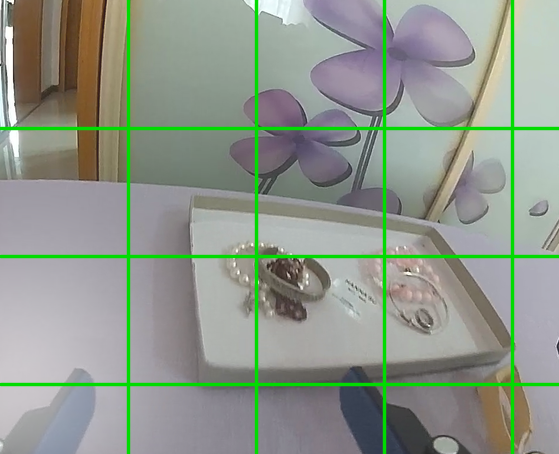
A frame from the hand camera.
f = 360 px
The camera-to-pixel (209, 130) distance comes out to 70.4 centimeters.
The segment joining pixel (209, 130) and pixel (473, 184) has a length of 77.3 centimeters.
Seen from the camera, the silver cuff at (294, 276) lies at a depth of 30.2 centimeters.
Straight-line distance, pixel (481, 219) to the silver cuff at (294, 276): 103.1 centimeters.
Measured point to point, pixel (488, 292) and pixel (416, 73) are 52.3 centimeters apart.
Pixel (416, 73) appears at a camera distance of 71.8 centimeters.
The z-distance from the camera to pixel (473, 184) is 97.9 centimeters.
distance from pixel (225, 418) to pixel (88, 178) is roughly 63.1 centimeters
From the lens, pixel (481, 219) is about 108.2 centimeters away.
